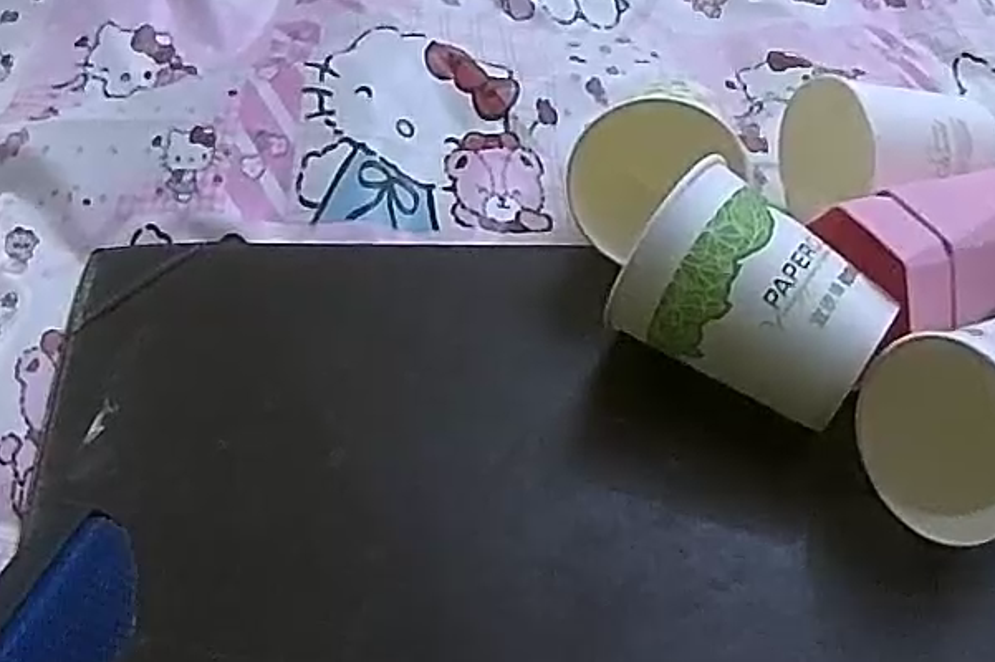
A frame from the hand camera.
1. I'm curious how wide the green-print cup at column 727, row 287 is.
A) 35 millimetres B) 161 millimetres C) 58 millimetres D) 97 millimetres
C) 58 millimetres
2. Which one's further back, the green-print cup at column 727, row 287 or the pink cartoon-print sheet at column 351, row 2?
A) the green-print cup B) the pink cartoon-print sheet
B) the pink cartoon-print sheet
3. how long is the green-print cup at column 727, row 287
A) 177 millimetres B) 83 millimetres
B) 83 millimetres
